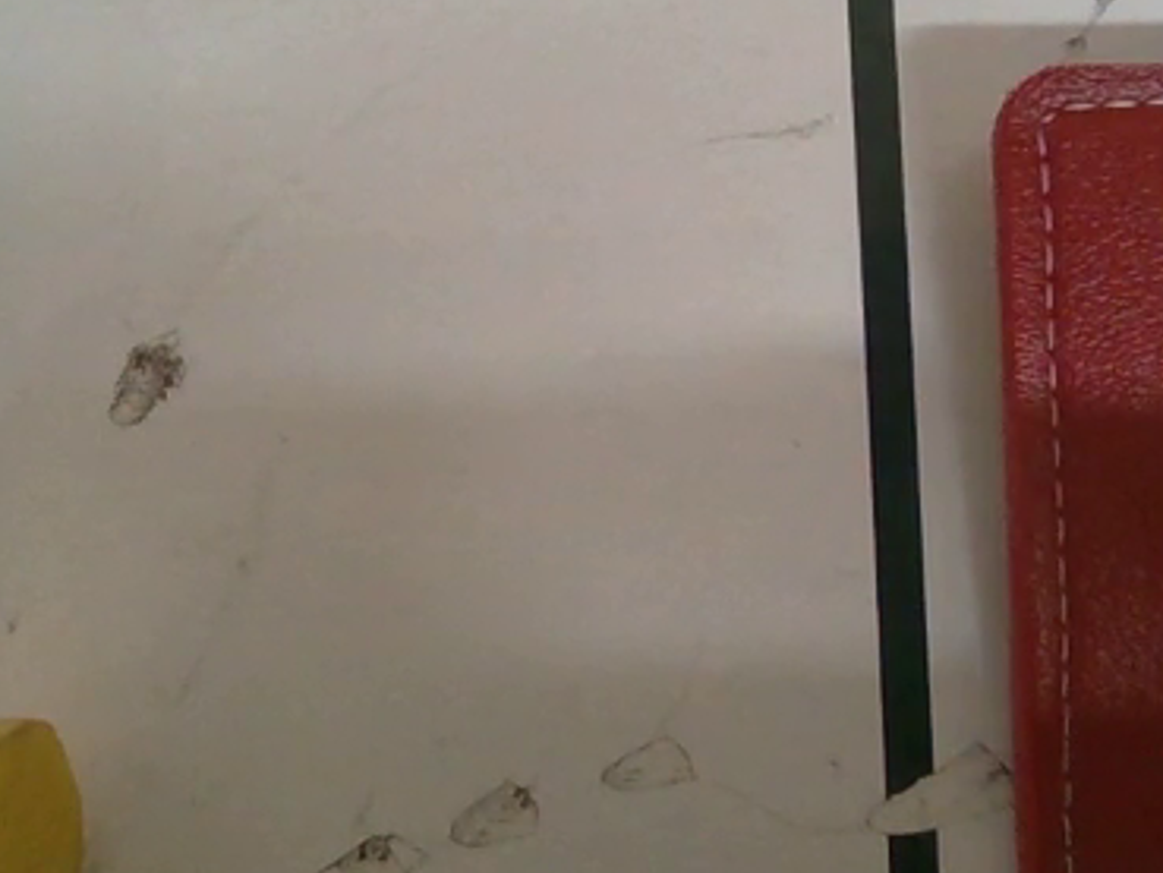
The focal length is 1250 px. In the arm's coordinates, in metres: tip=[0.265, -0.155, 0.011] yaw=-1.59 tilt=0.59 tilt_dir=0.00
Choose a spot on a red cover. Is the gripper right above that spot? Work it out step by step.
Red cover: pixel (1092, 250)
Spot straight below the gripper: (687, 770)
Error right in the picture ~ 0.031 m
Error up in the picture ~ 0.040 m
Picture right, in the arm's axes = (cos(yaw), sin(yaw)) = (cos(-1.59), sin(-1.59)) = (-0.019, -1.000)
Picture up, in the arm's axes = (-sin(yaw), cos(yaw)) = (1.000, -0.019)
Move = error right * picture right + error up * picture up = 0.031 * (-0.019, -1.000) + 0.040 * (1.000, -0.019) = (0.039, -0.032) m
Target = tip + move = (0.265, -0.155) + (0.039, -0.032) = (0.304, -0.187) m
Length of the move = sqrt(0.039**2 + (-0.032)**2) = 0.050 m
Lined up (within 0.02 m)? 0.050 >= 0.02, so no
